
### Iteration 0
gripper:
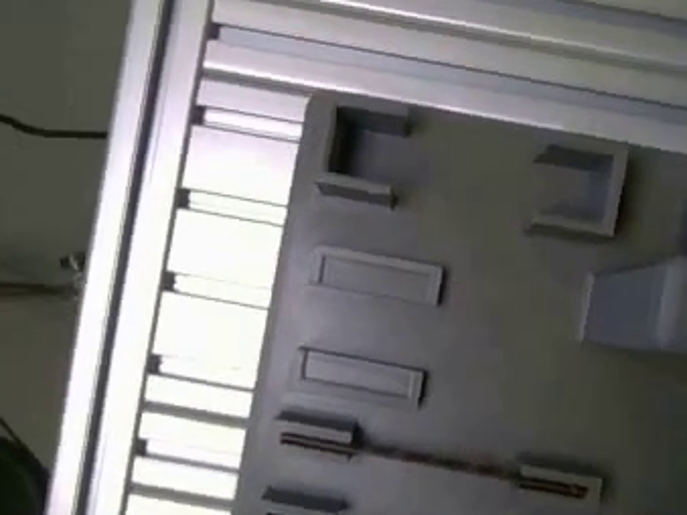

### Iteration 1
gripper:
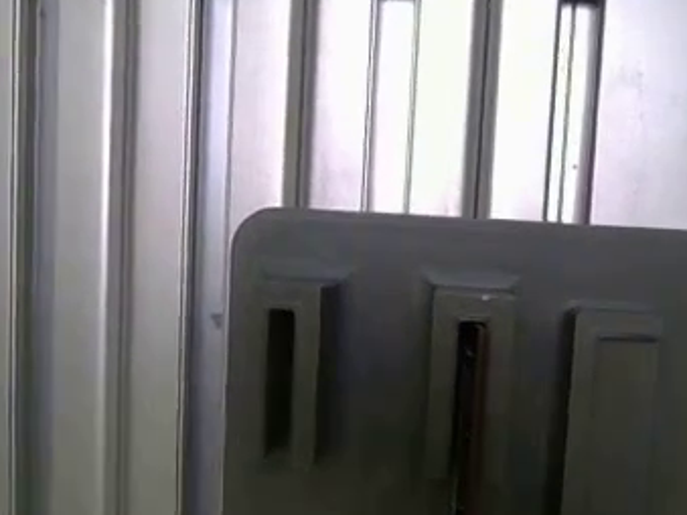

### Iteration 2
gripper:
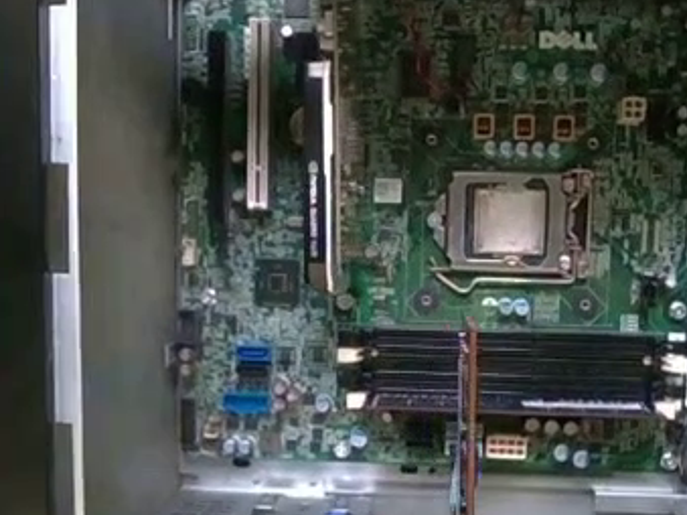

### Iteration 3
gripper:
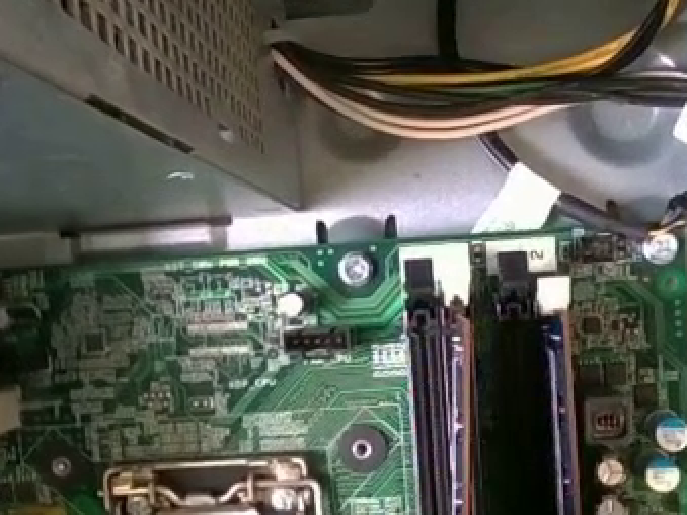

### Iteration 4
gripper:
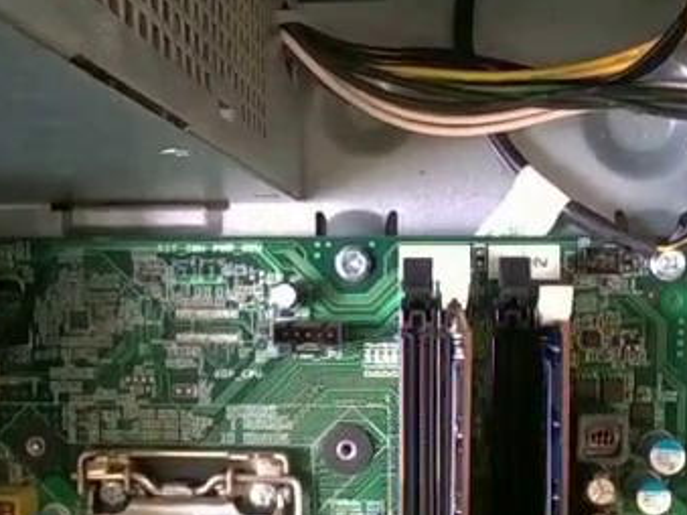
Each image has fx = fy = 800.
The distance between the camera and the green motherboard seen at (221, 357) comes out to 7.5 in.
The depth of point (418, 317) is 6.4 in.
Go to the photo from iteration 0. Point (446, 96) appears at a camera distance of 14.9 in.
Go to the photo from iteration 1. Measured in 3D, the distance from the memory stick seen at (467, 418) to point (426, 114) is 2.6 in.
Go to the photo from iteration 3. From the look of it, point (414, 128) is 7.3 in from the camera.
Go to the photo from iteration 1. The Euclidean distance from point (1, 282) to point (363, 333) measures 3.4 in.
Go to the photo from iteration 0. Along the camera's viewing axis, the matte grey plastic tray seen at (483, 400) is 14.1 in out.
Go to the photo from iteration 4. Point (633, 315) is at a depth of 7.1 in.
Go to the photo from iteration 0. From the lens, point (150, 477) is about 14.8 in away.
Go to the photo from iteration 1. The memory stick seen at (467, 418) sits 6.4 in from the camera.
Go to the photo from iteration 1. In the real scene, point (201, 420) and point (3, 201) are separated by 2.6 in, point to point.
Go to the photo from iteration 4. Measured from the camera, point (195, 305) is 7.5 in away.
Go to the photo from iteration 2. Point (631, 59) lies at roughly 14.4 in from the camera.
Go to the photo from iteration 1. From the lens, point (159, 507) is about 7.3 in away.
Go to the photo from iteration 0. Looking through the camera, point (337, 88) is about 15.0 in away.
